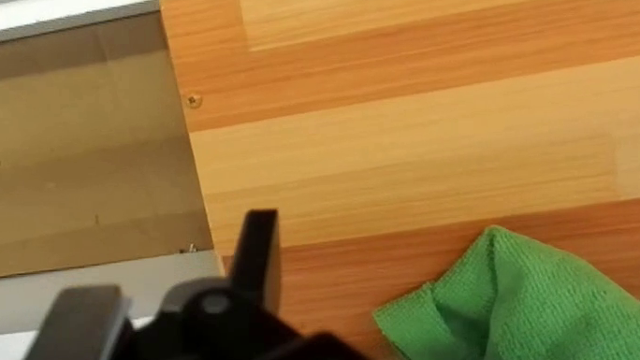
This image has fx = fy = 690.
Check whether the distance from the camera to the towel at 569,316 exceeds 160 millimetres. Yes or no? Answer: yes
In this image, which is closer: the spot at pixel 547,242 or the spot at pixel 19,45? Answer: spot at pixel 547,242
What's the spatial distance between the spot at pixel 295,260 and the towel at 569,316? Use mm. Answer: 119
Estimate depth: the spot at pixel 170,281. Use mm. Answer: 378
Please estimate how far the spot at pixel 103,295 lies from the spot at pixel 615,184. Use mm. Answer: 230
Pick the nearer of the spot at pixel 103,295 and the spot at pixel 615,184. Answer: spot at pixel 103,295
